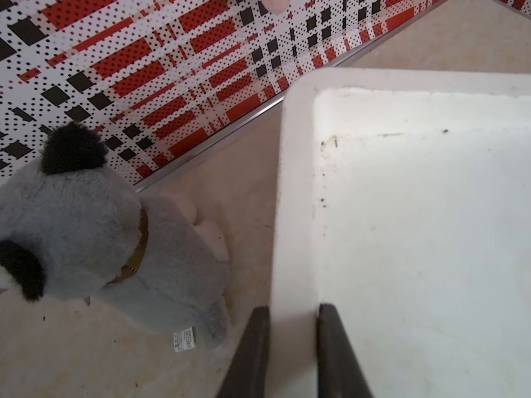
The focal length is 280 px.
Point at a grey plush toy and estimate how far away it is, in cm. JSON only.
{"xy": [71, 239], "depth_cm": 21.2}
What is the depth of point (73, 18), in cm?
29.7
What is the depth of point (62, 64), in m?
0.319
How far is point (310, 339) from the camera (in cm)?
8.7
